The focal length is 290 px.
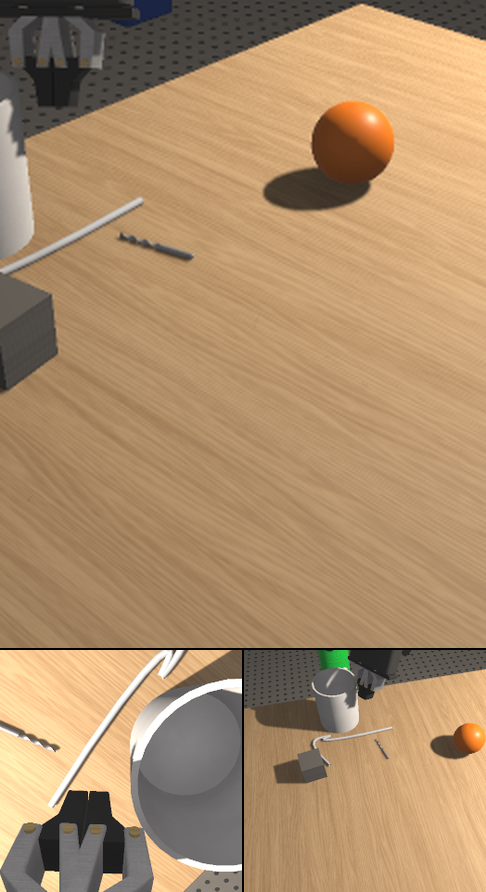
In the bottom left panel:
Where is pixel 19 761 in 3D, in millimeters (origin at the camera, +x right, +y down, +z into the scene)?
(-79, -7, 219)

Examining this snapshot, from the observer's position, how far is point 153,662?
0.19 metres

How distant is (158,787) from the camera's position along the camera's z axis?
0.22 metres

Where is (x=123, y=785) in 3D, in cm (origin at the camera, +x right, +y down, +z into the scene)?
(0.2, 1.2, 22.2)

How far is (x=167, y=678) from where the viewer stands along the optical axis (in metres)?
0.20

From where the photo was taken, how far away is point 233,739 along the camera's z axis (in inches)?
8.13

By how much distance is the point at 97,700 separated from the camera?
0.676 feet

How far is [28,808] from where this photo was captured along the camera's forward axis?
0.750 feet

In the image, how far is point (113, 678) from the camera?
0.20 meters

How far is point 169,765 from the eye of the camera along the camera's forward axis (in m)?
0.21

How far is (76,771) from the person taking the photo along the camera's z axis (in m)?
0.22
